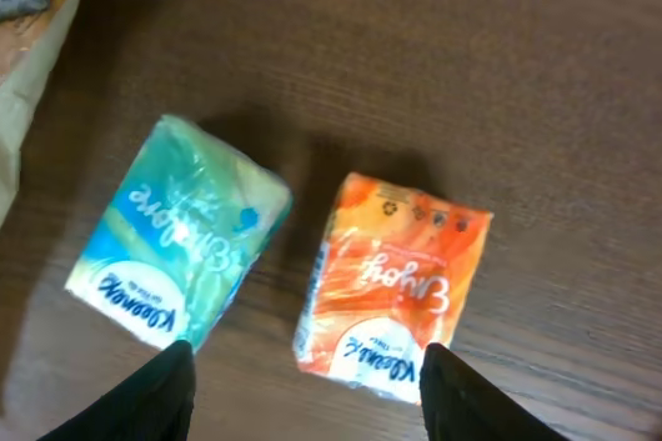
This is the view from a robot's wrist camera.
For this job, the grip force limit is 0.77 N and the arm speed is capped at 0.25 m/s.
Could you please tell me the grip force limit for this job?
The grip force limit is 0.77 N.
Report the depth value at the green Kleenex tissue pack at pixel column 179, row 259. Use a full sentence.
In camera coordinates, the green Kleenex tissue pack at pixel column 179, row 259 has a depth of 14.2 cm.
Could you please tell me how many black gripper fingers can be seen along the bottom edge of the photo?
Two gripper fingers
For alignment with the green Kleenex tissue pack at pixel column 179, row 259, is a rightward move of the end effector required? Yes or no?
No
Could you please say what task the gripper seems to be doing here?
Reaching to pick up a tissue pack
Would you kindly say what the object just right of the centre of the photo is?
An orange Kleenex tissue pack
